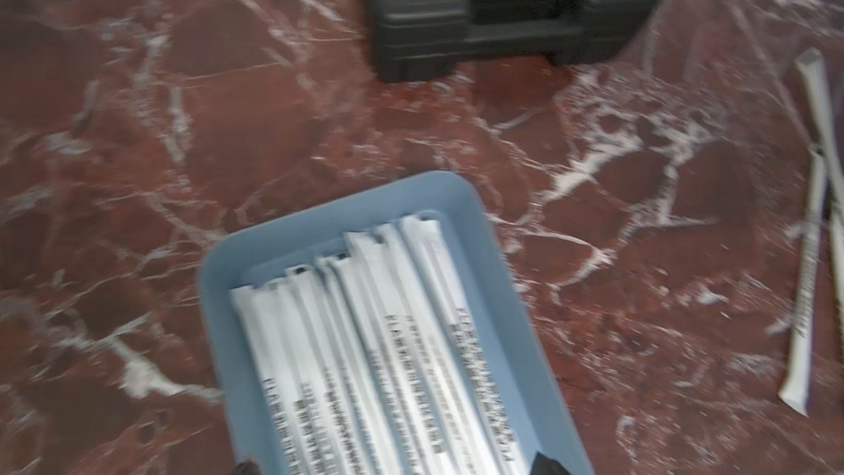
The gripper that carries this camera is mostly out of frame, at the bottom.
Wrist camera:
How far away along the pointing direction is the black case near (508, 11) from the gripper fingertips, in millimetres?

~286 millimetres

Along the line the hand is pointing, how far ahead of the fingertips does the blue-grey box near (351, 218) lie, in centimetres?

~17.8 centimetres

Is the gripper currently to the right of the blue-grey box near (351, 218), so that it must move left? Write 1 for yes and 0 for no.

1

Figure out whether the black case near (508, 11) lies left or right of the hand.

right

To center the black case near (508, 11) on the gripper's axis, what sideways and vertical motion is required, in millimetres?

right by 92 millimetres, up by 137 millimetres

